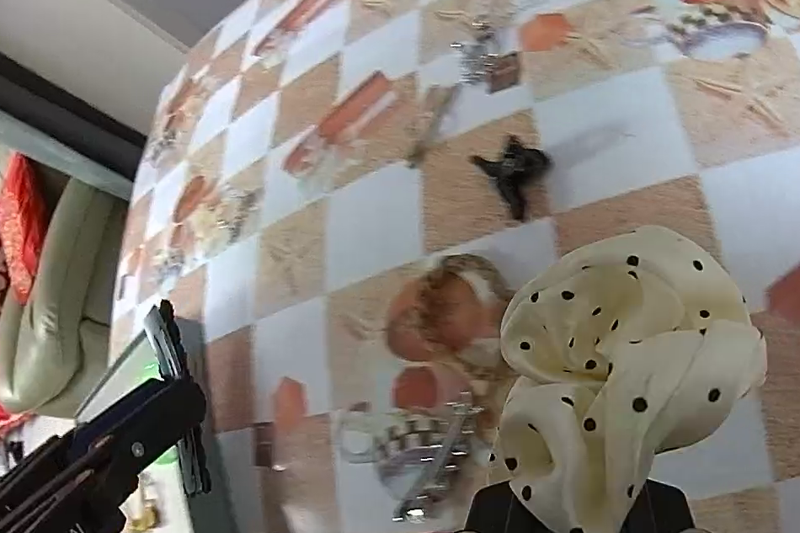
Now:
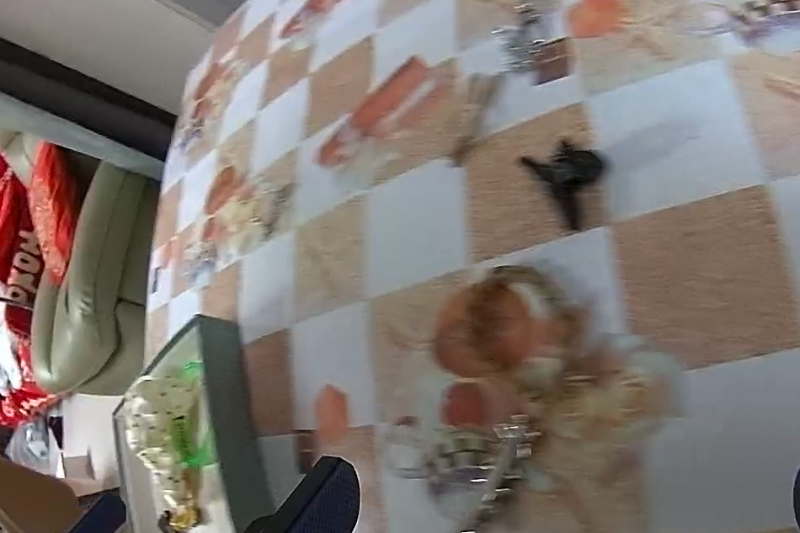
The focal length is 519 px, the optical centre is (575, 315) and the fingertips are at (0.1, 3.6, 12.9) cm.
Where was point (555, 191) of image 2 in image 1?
[501, 185]
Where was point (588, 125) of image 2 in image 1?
[534, 127]
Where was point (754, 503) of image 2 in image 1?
[697, 469]
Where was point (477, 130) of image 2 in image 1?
[433, 136]
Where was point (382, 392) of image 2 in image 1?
[337, 381]
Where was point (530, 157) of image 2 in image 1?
[479, 157]
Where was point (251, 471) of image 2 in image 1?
[210, 467]
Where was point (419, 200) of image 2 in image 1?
[377, 200]
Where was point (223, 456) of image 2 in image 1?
[182, 455]
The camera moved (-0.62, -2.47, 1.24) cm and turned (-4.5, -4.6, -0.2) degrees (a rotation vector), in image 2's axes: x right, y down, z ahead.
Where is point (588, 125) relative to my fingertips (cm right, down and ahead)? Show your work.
Match in image 1: (534, 127)
Lens distortion: small
Corrected for the turn = (534, 127) rotated by (4.5, 4.6, 0.2) degrees = (576, 80)
Parallax in y = 80 - 125 = -45 px
Pixels from centre = 80 - 315 = -235 px
Depth = (focal length × move down - pixels from centre × move ahead) / parallax = (519 × (-2.47) - (-235) × 1.24) / (-45) = (-1281.93 - (-291.4)) / (-45) = -990.53 / (-45) = 22.0 cm
Right of the camera ≈ 0.6 cm
Down from the camera ≈ -8.5 cm
From the fingertips = (right, down, depth) - fingertips = (0.6, -8.5, 22.0) - (0.1, 3.6, 12.9) = (0.5, -12.1, 9.1) cm
Between the fingers? no
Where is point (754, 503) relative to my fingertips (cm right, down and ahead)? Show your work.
Match in image 1: (697, 469)
Lens distortion: too large to triangulate
Depth by eye ≈ 17.1 cm
Right of the camera ≈ 6.5 cm
Down from the camera ≈ 6.8 cm
From the fingertips = (right, down, depth) - fingertips = (6.5, 6.8, 17.1) - (0.1, 3.6, 12.9) = (6.4, 3.2, 4.2) cm
Between the fingers? no
